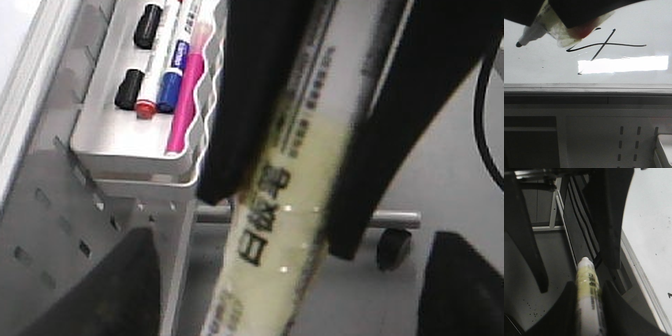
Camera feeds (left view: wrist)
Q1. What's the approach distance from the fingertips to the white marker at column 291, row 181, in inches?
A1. 0.4

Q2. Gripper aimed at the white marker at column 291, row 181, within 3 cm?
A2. yes

